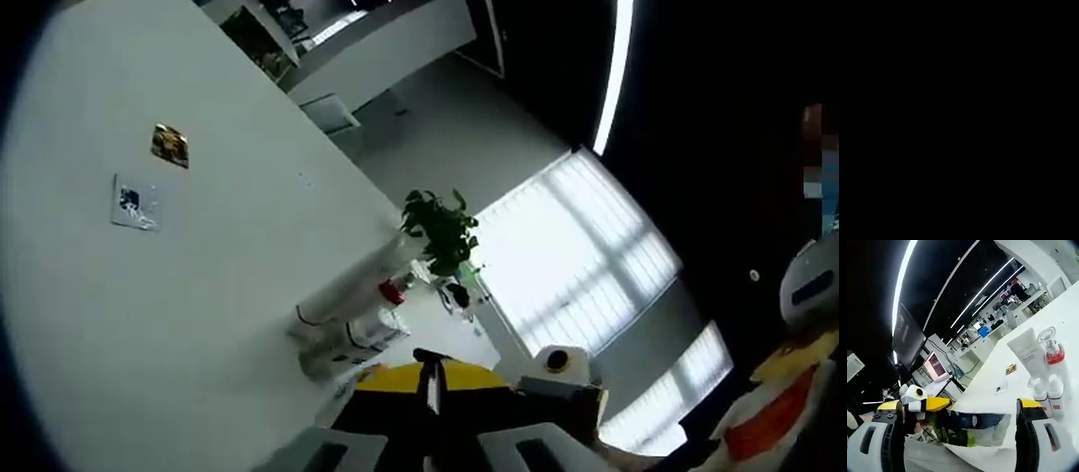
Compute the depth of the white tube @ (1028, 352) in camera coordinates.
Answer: 0.16 meters
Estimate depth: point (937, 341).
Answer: 5.17 meters
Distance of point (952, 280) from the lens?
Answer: 2.56 meters
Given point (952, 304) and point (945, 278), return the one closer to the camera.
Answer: point (945, 278)
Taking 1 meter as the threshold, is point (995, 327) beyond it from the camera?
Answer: yes
